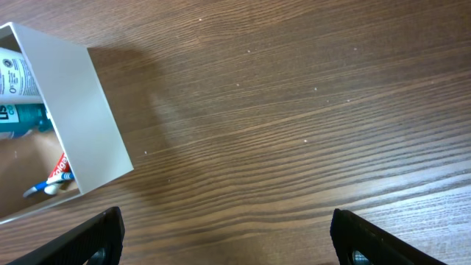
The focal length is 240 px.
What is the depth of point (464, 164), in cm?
29.5
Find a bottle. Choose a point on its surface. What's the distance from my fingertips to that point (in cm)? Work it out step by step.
Where the fingertips would meet: pixel (232, 219), depth: about 9.5 cm
Bottle: pixel (18, 87), depth: about 23.5 cm
Ahead = object depth - fingertip depth = 23.5 - 9.5 = 14.0 cm
Right of the fingertips: about -21.3 cm
Down from the fingertips: about -7.8 cm
Straight-line distance = sqrt(ahead^2 + right^2 + down^2) = sqrt(14.0^2 + (-21.3)^2 + (-7.8)^2) = 26.7 cm
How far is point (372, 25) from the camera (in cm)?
29.1
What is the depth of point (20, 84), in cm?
23.6
